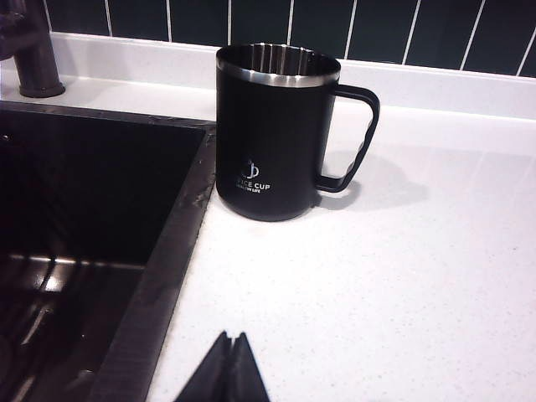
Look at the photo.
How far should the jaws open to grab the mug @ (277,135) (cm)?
My estimate is 11 centimeters.
